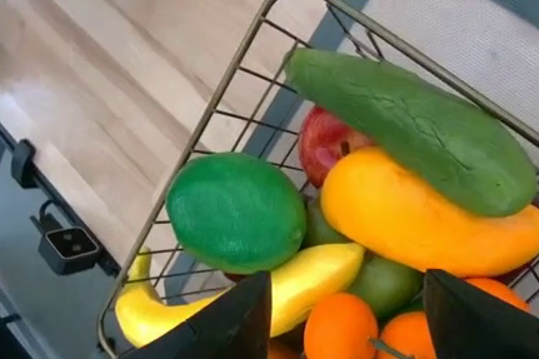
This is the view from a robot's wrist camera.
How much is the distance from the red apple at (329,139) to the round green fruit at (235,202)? Around 77 mm
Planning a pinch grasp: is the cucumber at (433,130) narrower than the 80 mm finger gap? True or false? True
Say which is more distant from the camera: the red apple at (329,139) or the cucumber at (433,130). The red apple
